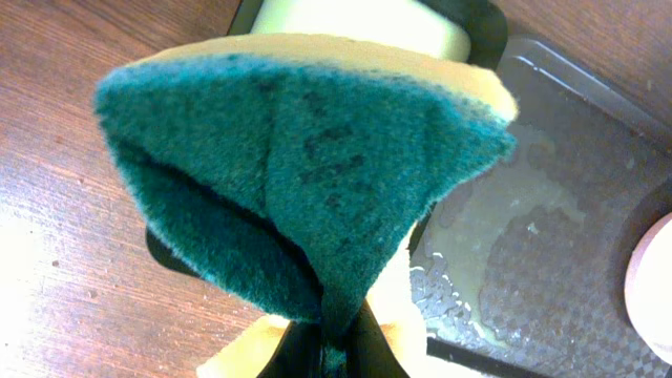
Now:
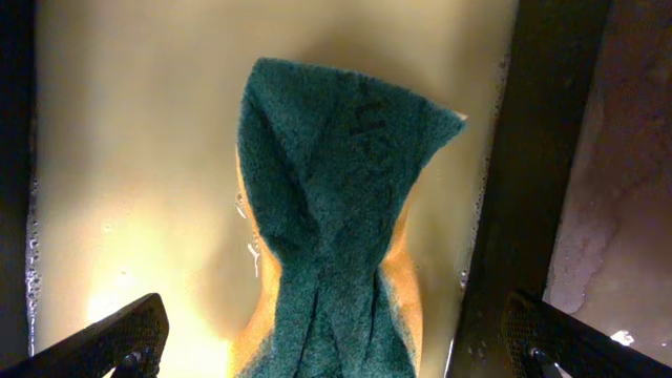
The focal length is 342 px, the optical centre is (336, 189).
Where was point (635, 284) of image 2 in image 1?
[469, 220]
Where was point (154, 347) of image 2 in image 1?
on the gripper
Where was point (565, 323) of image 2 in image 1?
on the gripper
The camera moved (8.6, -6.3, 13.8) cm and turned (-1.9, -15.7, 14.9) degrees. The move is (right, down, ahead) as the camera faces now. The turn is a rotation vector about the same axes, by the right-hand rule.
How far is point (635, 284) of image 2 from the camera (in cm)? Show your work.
In image 1: (469, 220)
Lens distortion: small
Corrected for the turn = (469, 220) rotated by (1.9, 15.7, -14.9) degrees = (595, 158)
Shift in y = 158 - 284 = -126 px
Pixels from centre = 158 - 189 = -31 px
Depth = (focal length * move down - pixels from centre * move ahead) / shift = (342 * (-6.3) - (-31) * 13.8) / (-126) = (-2154.6 - (-427.8)) / (-126) = -1726.8 / (-126) = 13.7 cm
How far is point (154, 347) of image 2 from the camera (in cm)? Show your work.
In image 1: it moves with the camera, so can't triangulate
Estimated depth ~ 9.0 cm
